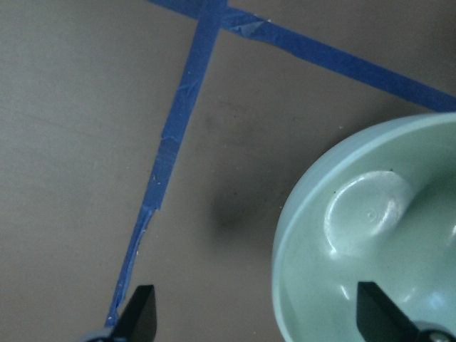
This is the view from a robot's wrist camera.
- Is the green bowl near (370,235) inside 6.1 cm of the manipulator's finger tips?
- No.
